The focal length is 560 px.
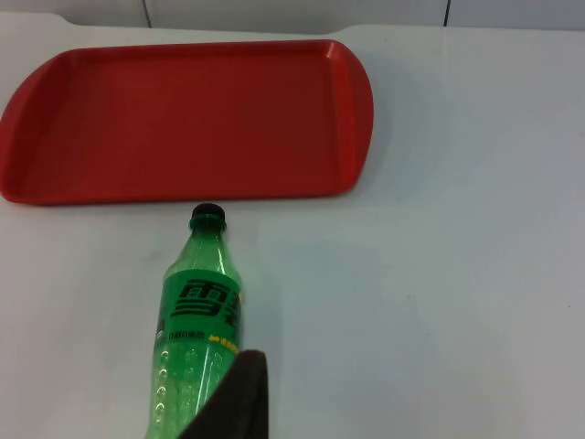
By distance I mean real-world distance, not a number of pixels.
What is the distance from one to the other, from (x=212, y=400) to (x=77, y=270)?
434 mm

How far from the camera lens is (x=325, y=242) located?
49.8cm

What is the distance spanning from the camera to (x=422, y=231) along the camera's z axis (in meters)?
0.500

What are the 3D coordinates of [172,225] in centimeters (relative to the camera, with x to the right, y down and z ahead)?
(-11.1, -1.0, 51.9)

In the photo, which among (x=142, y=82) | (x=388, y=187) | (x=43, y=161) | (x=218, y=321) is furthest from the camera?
(x=142, y=82)

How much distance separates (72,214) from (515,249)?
16.00 inches

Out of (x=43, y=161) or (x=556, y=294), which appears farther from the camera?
(x=43, y=161)

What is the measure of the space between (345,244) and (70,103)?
1.220 ft

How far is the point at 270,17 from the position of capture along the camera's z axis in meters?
0.746

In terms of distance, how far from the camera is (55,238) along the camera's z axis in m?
0.516

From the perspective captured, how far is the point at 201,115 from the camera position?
2.037 ft

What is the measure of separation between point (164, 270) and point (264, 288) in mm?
91

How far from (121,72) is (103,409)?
43.2 centimetres

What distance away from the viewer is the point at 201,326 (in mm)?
379

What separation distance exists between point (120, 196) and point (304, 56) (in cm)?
29.7

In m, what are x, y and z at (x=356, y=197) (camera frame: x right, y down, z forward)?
(0.062, -0.037, 0.533)

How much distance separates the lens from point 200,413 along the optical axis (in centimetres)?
8.8

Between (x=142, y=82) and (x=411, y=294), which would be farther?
(x=142, y=82)

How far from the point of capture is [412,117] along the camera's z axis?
60.7 centimetres

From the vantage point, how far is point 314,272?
1.563ft

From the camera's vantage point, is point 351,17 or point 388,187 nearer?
point 388,187

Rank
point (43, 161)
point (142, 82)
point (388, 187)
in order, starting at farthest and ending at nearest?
1. point (142, 82)
2. point (43, 161)
3. point (388, 187)

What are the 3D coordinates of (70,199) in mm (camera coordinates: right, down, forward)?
(-210, -34, 535)
